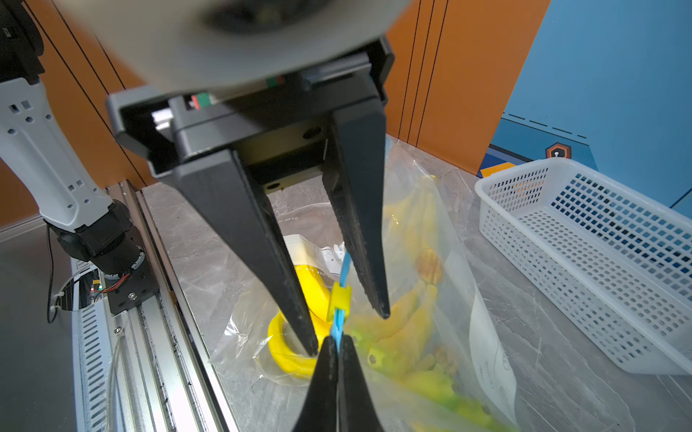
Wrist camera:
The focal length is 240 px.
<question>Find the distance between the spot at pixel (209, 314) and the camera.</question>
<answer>40.8 cm.</answer>
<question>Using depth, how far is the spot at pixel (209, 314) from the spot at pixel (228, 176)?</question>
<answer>41.5 cm.</answer>
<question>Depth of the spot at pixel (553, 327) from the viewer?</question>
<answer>38.2 cm.</answer>
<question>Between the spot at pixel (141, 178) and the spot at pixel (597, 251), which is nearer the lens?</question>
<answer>The spot at pixel (597, 251).</answer>
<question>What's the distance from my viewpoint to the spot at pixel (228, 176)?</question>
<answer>7.7 cm.</answer>
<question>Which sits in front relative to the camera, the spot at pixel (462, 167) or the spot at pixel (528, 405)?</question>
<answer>The spot at pixel (528, 405).</answer>
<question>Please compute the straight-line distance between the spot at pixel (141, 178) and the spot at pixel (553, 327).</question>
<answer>98.7 cm.</answer>
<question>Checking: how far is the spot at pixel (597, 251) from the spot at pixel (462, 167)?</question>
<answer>34.0 cm.</answer>
